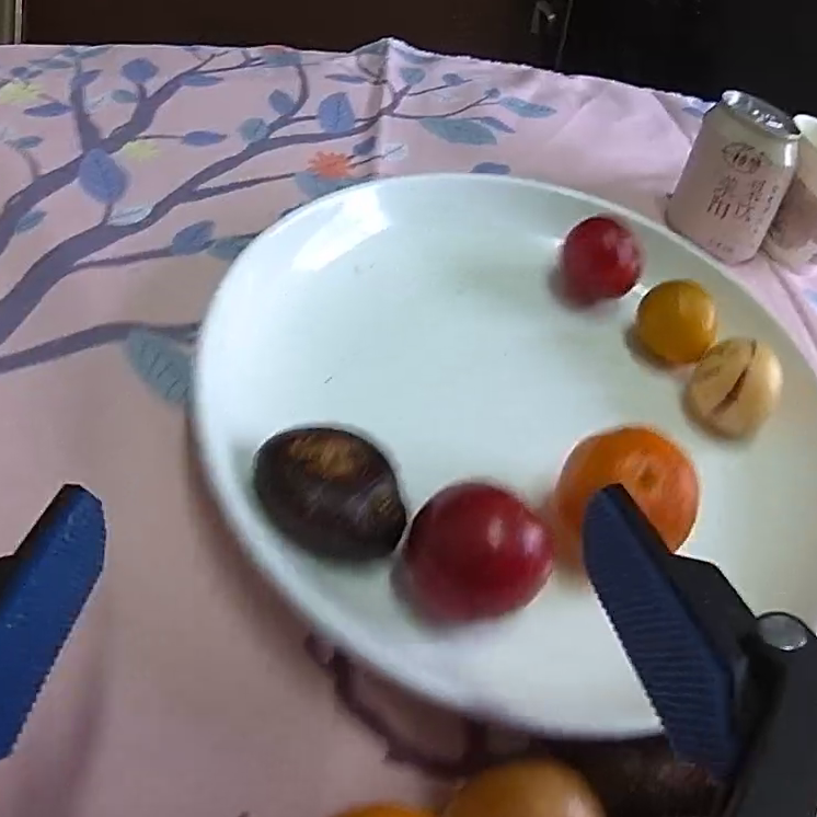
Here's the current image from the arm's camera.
Query: distance from camera to the dark fruit at 330,492 (inches)? Round it. Answer in JSON.
Result: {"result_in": 7}
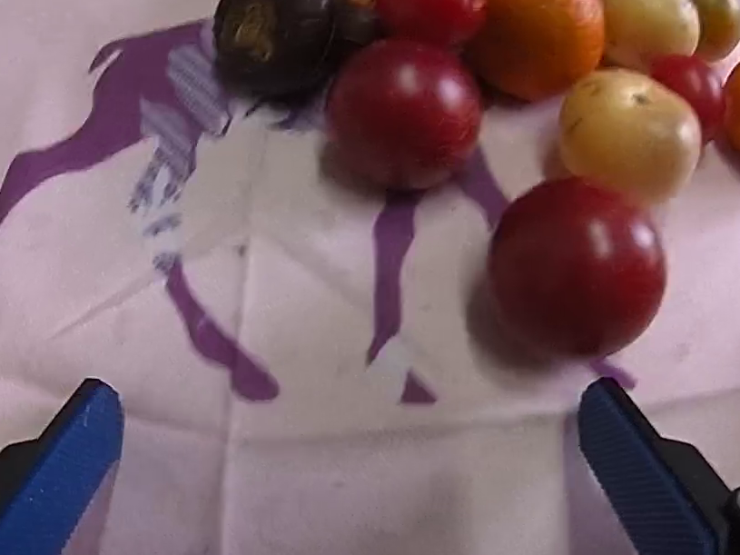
Query: distance from camera to the dark fruit at 404,108 (inches)? Round it. Answer in JSON.
Result: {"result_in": 5}
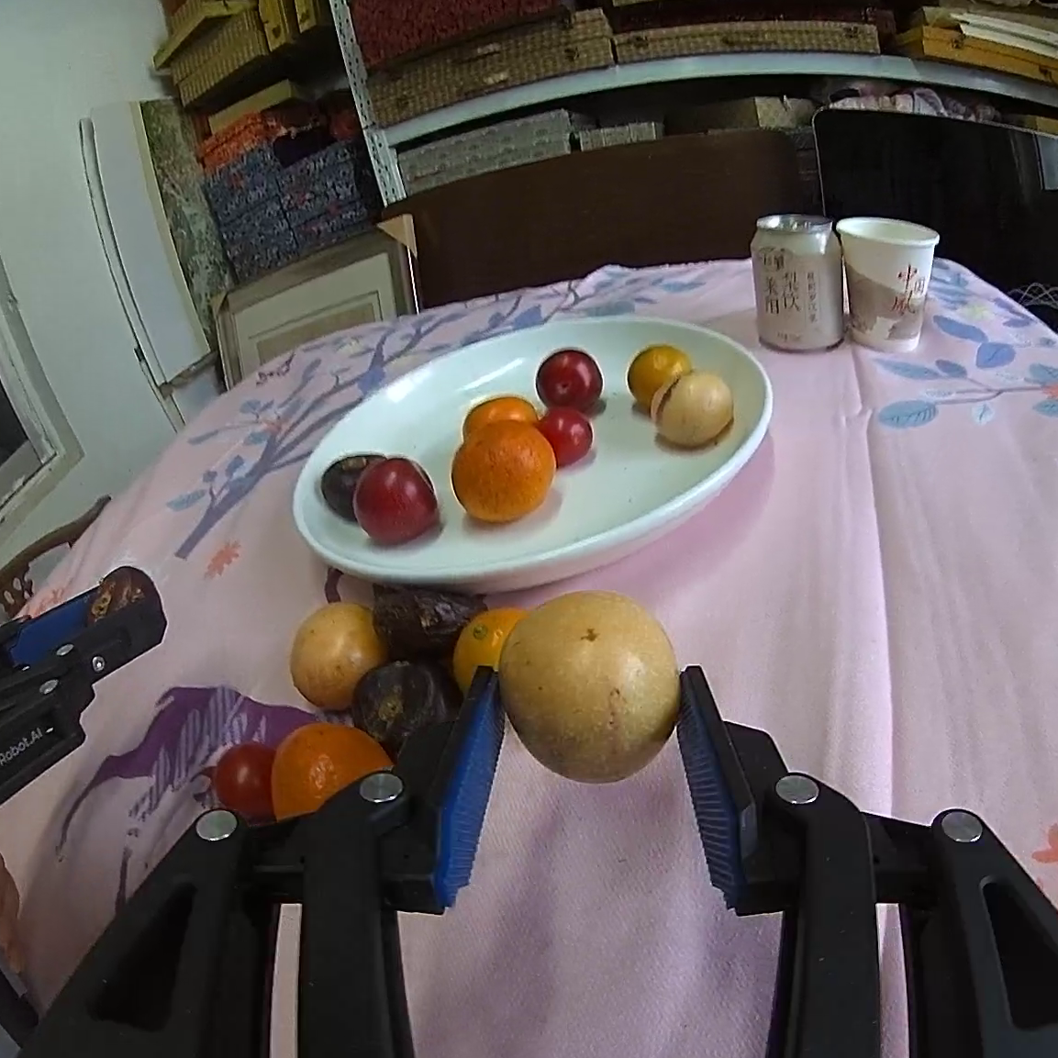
Query: distance from camera to the tan round fruit at 336,644 (inches)? Round it. Answer in JSON.
Result: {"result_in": 8}
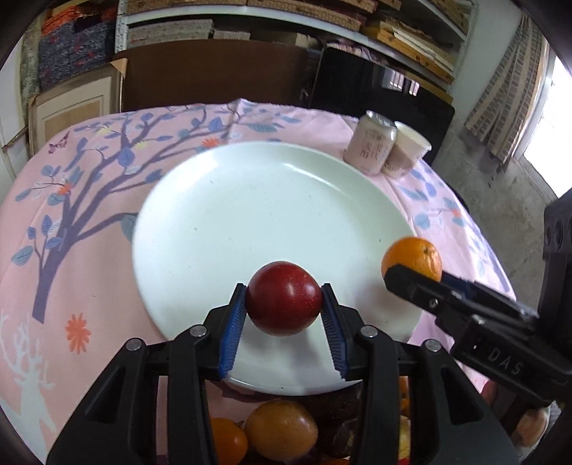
Query: distance from camera to the white plate (inches)? Round it. Answer in JSON.
Result: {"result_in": 8}
